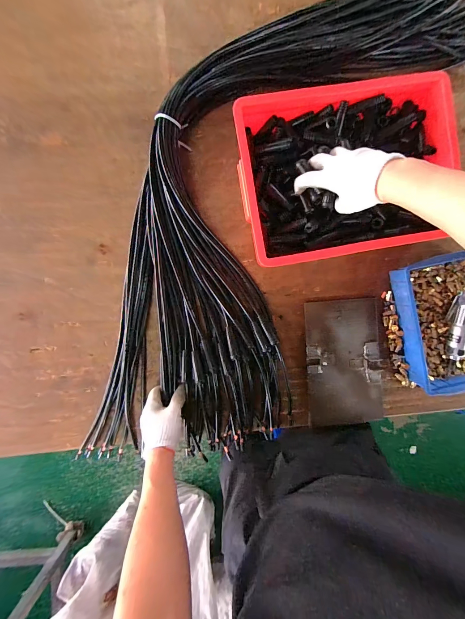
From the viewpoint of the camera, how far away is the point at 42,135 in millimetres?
618

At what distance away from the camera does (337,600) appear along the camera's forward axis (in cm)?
24.2

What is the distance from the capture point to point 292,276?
2.074ft

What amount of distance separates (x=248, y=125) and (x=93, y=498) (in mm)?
1881

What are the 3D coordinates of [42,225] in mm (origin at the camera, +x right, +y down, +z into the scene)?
(-414, -194, 641)

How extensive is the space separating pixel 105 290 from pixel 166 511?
453 millimetres

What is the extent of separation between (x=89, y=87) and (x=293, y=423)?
34.83 inches

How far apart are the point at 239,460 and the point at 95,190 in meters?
0.728

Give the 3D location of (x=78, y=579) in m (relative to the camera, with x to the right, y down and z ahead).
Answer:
(-0.635, 1.136, 1.335)

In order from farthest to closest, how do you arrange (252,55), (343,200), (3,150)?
(3,150) > (252,55) > (343,200)

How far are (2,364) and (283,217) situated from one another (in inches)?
27.23

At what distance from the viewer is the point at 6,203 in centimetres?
64.9

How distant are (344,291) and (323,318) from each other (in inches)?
3.20

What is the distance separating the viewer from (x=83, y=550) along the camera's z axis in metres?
1.400

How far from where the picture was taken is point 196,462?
5.031 feet

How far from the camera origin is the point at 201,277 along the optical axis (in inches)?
24.44

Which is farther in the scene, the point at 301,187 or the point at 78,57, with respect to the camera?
the point at 78,57

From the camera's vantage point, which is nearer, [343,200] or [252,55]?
[343,200]

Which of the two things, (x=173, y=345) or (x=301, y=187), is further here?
(x=173, y=345)

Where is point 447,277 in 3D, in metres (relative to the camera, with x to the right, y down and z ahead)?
(0.491, -0.077, 0.569)

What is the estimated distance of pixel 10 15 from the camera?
561mm

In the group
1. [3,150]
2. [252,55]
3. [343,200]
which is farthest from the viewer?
[3,150]

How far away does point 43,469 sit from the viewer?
5.579 ft
